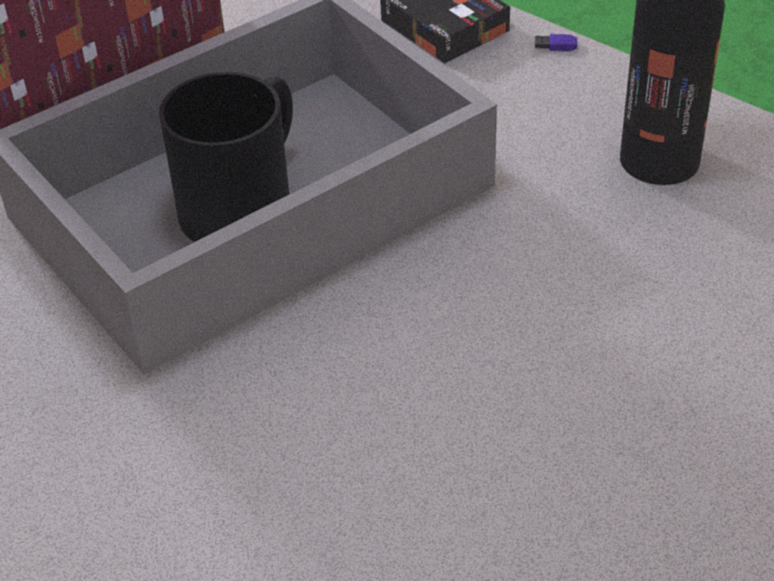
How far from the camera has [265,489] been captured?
850 mm

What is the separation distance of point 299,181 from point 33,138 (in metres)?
0.195

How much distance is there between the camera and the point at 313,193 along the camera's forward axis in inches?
36.59

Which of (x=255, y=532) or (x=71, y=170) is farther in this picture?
(x=71, y=170)

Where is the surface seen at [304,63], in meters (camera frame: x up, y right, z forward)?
(0.180, -0.066, 1.119)

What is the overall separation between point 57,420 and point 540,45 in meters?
0.516

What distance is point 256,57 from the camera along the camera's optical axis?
3.555ft

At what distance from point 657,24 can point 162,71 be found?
358 millimetres

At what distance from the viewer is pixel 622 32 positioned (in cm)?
238.0

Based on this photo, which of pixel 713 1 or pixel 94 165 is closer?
pixel 713 1

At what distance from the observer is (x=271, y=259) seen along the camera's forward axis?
935mm

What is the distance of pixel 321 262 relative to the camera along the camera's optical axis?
96.9 cm

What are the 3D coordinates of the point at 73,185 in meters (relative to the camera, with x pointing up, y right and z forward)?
(0.078, -0.232, 1.042)

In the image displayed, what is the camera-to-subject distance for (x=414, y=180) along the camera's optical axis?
0.982 meters

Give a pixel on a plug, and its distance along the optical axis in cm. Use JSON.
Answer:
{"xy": [556, 42], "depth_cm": 116.0}

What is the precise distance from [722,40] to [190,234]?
1.567 meters

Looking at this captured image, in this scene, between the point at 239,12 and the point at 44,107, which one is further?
the point at 239,12

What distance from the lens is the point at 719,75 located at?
2.284 m
